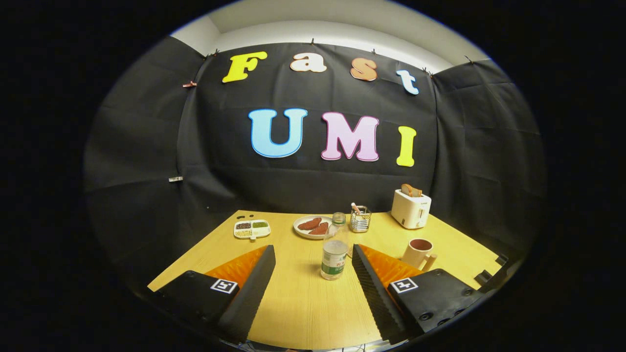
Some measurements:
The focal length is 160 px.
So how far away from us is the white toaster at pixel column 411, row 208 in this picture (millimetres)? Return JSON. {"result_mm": 599}
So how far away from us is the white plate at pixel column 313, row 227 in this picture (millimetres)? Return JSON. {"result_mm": 668}
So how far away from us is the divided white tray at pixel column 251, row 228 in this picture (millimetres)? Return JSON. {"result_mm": 600}
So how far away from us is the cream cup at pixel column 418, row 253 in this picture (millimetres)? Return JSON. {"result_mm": 311}
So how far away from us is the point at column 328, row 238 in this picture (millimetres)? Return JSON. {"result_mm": 321}
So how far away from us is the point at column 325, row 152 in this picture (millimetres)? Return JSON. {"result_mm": 824}
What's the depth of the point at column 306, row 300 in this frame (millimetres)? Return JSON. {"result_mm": 259}
